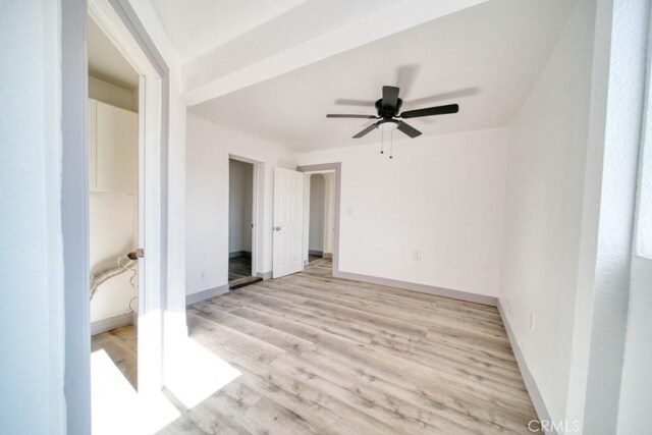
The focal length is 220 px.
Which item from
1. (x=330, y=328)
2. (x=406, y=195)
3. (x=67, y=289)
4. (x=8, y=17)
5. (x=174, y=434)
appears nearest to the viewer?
(x=8, y=17)

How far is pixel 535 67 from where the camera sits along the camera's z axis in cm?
173

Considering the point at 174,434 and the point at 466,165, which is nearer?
the point at 174,434

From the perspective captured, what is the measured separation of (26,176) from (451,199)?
149 inches

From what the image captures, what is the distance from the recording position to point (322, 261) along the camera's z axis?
5.50m

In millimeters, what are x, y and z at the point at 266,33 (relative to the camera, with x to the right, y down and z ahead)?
(-389, -1202, 1466)

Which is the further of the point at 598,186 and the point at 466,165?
the point at 466,165

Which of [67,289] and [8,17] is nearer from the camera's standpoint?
[8,17]

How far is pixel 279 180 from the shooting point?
13.2 ft

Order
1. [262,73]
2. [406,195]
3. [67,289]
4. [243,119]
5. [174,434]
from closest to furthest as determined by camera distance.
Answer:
[67,289] → [174,434] → [262,73] → [243,119] → [406,195]

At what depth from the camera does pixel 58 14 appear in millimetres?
639

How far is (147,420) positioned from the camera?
4.39 ft

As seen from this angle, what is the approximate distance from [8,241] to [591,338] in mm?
1711

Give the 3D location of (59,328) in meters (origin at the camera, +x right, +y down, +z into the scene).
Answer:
(-0.78, 0.33, 0.66)

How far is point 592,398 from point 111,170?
3225 millimetres

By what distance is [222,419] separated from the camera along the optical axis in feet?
4.38

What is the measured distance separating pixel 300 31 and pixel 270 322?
257cm

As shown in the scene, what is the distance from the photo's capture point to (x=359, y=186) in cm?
403

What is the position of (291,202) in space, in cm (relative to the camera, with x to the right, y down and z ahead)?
(-65, -29, 431)

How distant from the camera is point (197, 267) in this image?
3.00 meters

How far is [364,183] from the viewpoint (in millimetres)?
3986

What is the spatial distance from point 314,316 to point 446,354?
138cm

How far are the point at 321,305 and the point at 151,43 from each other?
114 inches
